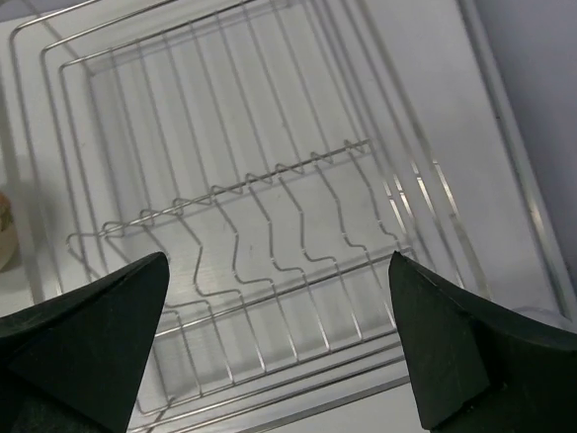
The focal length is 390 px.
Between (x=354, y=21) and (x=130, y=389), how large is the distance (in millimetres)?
423

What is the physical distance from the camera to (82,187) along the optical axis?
40.9 centimetres

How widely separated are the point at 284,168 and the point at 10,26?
1.222 ft

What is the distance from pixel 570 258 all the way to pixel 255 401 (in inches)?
13.05

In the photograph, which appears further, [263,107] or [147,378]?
[263,107]

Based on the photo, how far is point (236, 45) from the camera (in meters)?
0.426

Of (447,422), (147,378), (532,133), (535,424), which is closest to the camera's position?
(535,424)

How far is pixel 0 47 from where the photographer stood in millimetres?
449

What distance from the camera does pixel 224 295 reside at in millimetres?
375

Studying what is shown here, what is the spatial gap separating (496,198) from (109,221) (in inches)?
15.26

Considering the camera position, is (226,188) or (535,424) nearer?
(535,424)

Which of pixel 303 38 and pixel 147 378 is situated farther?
pixel 303 38

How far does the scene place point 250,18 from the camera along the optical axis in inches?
16.99

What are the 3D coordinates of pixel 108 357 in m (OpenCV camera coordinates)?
(-0.049, 0.038, 0.104)

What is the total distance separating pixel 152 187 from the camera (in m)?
0.402

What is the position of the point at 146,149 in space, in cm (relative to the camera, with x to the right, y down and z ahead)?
(-15.0, -7.1, 41.0)

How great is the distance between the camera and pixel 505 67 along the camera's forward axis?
1.381ft

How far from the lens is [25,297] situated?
39.1 centimetres

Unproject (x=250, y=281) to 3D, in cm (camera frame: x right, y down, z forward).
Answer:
(-3.7, 6.2, 37.5)

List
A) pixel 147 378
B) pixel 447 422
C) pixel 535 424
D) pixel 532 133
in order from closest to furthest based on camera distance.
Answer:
1. pixel 535 424
2. pixel 447 422
3. pixel 147 378
4. pixel 532 133

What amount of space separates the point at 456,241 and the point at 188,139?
11.39 inches

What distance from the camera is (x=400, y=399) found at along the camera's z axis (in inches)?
13.70

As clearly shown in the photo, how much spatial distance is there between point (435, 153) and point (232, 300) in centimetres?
24.7
